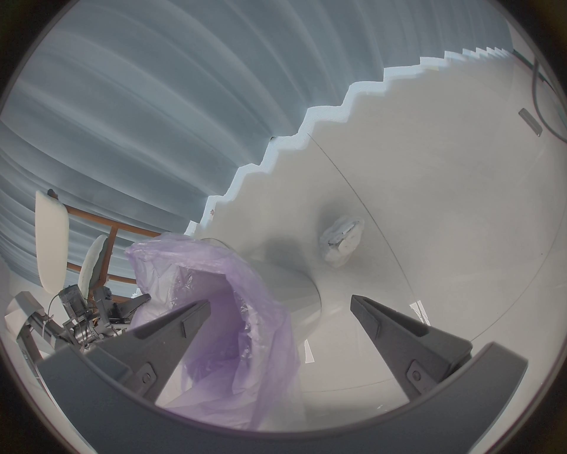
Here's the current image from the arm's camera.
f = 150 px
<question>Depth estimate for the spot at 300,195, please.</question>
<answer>43.9 centimetres</answer>
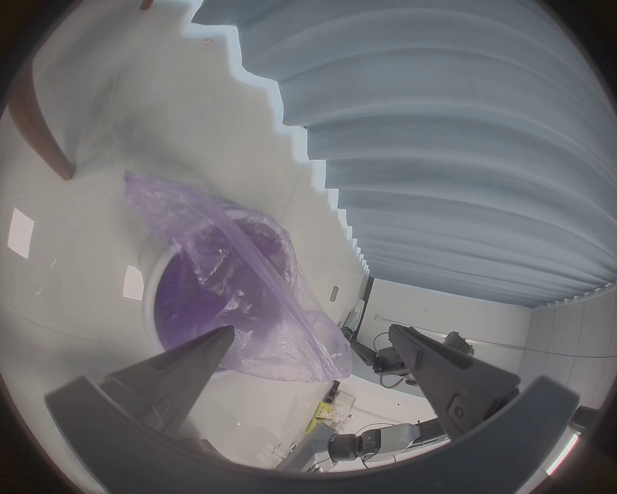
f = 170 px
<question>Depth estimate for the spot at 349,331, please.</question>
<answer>156.9 centimetres</answer>
